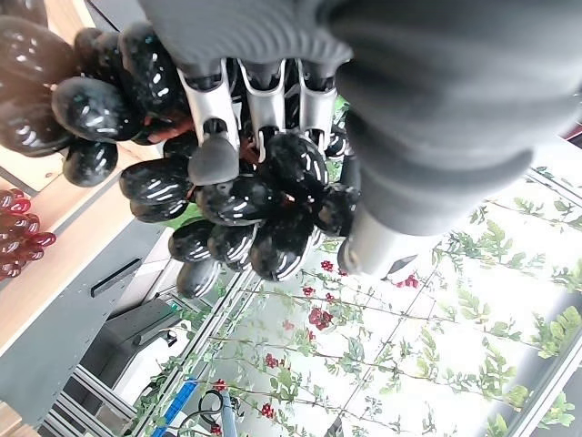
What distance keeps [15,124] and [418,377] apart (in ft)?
3.24

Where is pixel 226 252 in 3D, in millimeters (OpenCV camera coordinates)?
(-28, 7, 114)

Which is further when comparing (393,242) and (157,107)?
(157,107)

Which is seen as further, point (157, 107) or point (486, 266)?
point (486, 266)

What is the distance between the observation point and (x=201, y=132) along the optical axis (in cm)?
10.8

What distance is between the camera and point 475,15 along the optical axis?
0.04 m

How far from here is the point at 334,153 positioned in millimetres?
178

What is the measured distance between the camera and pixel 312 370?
3.024 feet

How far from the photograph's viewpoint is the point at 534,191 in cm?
86.6

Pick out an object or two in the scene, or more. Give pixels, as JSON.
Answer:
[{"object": "black grapes", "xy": [245, 196]}]

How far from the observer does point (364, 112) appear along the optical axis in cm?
6.1

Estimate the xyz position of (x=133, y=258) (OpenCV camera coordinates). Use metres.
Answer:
(-0.428, 0.061, 0.749)

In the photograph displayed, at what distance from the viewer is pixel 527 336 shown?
793 mm

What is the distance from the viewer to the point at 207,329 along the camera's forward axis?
40.81 inches

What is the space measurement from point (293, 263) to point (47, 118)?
115mm

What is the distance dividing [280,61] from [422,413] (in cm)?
99.4

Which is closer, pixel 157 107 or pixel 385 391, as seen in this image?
pixel 157 107

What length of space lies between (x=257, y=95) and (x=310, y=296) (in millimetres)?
892
